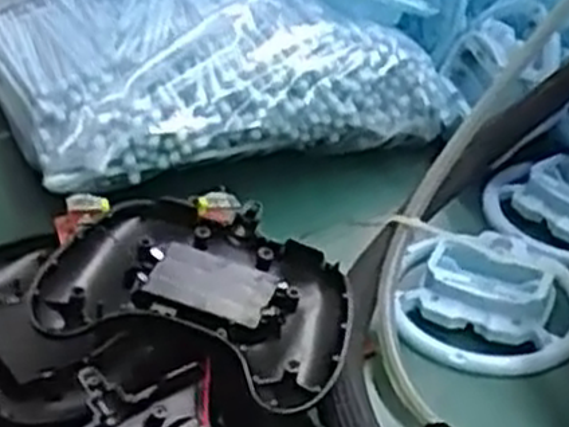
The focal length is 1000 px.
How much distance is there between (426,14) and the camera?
0.659 meters

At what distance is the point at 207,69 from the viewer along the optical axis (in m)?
0.574

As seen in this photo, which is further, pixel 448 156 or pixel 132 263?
pixel 448 156

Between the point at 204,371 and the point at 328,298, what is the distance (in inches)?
2.74

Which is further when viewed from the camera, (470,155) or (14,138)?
(14,138)

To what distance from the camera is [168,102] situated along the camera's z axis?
0.551m

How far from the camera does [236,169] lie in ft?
1.959

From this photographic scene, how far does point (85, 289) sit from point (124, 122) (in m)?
0.156

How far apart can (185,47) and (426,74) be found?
0.148 meters

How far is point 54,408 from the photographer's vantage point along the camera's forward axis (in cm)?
39.9

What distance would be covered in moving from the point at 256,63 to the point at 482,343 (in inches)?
8.24

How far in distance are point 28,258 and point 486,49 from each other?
300 millimetres

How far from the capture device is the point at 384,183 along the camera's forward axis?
0.625 meters

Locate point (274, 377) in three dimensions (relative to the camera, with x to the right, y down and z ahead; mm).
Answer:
(-4, 65, 393)

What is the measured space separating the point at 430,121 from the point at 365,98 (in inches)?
2.00

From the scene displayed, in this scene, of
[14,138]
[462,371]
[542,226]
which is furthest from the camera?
[14,138]

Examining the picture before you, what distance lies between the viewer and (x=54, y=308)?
40.9 cm

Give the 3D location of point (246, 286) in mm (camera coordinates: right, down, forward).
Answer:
(-16, 31, 423)

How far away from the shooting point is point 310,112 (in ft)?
1.870

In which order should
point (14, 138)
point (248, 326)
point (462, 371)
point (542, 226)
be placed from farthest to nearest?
point (14, 138) > point (542, 226) > point (462, 371) > point (248, 326)

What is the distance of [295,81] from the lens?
1.873 feet

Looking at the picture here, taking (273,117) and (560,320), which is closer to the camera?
(560,320)

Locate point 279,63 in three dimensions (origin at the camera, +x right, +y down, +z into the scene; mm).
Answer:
(-2, -84, 572)
